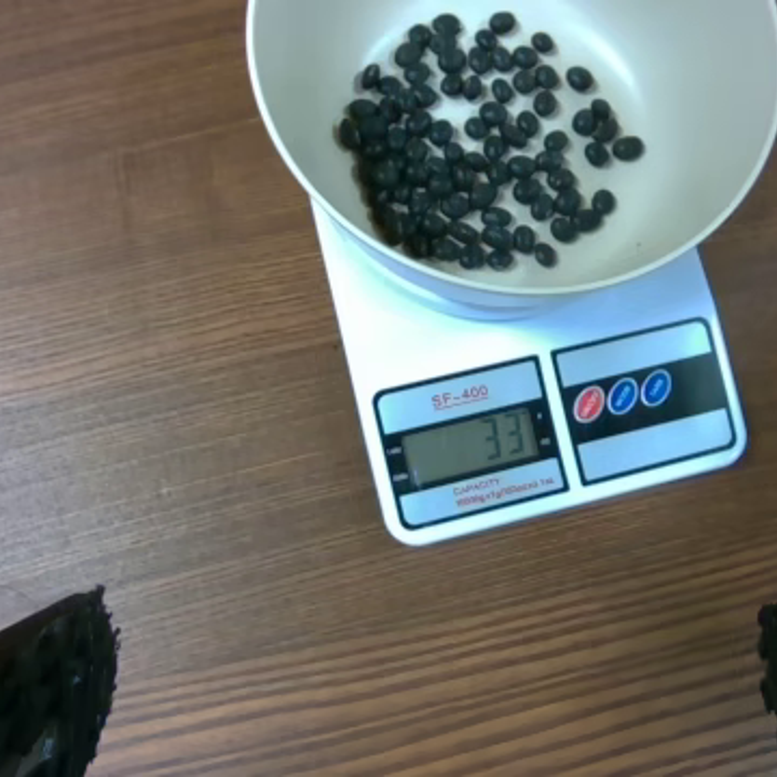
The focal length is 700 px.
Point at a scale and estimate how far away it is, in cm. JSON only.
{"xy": [536, 413], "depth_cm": 27.8}
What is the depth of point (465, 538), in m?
0.288
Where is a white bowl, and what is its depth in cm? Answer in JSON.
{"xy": [680, 57], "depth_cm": 25.9}
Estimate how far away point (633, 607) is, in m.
0.288
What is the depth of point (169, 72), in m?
0.313
